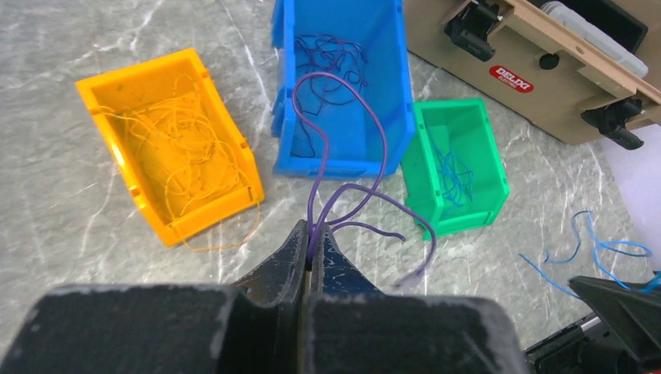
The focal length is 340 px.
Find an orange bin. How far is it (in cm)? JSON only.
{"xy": [175, 140], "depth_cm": 40.9}
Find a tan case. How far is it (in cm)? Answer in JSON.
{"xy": [588, 83], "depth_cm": 47.2}
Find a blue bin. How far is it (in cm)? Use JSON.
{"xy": [363, 21], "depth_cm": 47.8}
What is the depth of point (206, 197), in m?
0.407
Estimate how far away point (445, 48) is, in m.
0.512
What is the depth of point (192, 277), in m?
0.387
